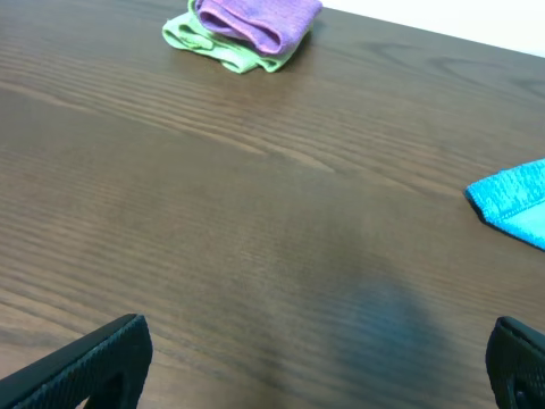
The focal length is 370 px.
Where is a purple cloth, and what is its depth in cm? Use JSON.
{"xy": [269, 23], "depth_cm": 37.2}
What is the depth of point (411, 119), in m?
0.383
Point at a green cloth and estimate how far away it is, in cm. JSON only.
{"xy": [185, 34], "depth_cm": 39.5}
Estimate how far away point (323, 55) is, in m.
0.450
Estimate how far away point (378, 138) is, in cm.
35.5
